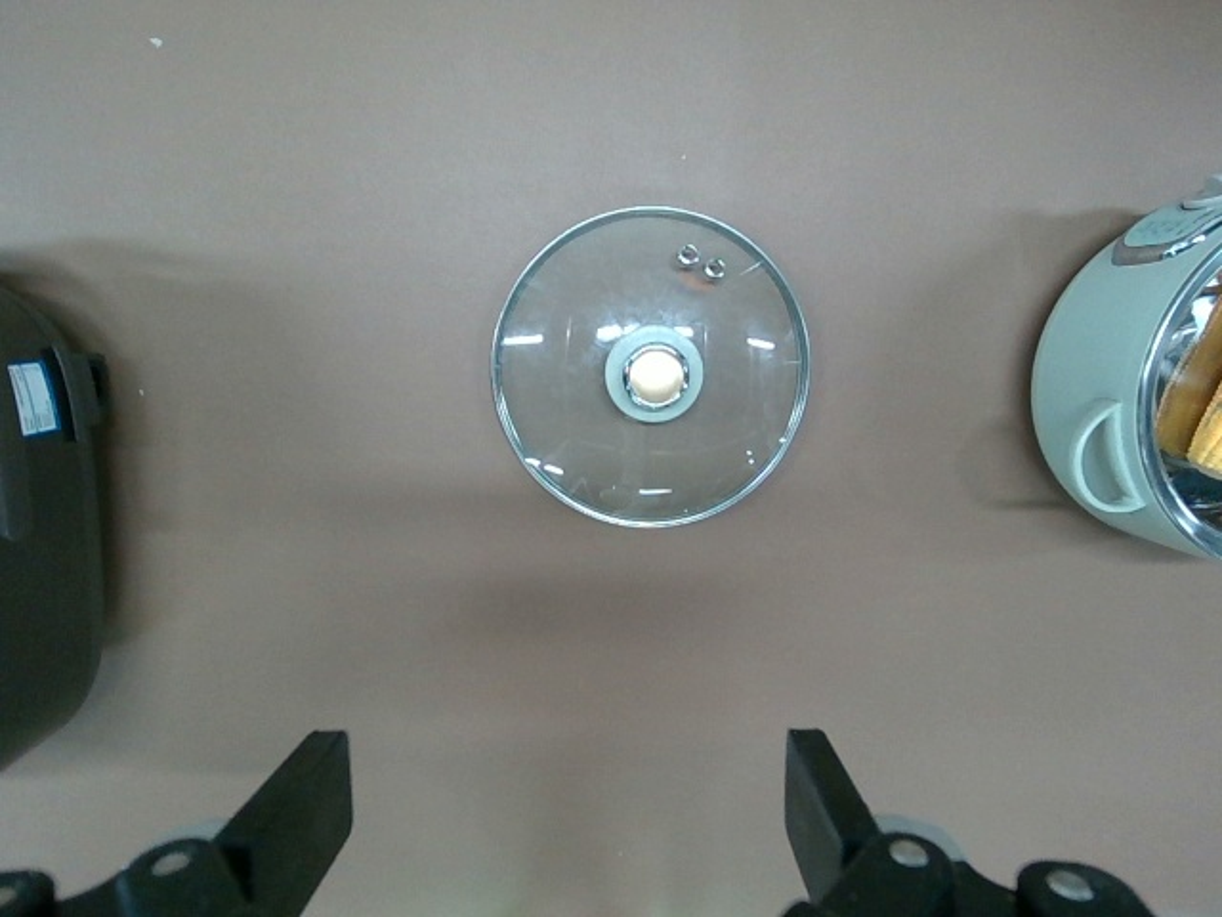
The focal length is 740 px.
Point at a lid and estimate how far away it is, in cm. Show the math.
Location: (652, 354)
Endpoints: (651, 207), (651, 526)
Span in the image = 526 - 207 = 319 px
Real span ≈ 24.1 cm
Depth = focal length * real span / span in the image = 740 * 24.1 / 319 = 55.9 cm
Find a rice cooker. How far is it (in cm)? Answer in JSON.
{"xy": [1121, 329], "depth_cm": 46.3}
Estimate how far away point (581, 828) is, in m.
0.636
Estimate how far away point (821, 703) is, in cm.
61.9
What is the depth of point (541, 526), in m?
0.584
